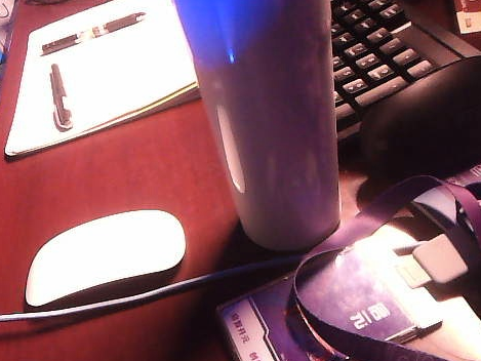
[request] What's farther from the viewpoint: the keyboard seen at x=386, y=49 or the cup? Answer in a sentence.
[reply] The keyboard is farther.
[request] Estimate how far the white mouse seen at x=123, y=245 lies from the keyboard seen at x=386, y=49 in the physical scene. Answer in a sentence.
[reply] My estimate is 0.238 metres.
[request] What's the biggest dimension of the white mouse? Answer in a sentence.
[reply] It's about 0.112 metres long.
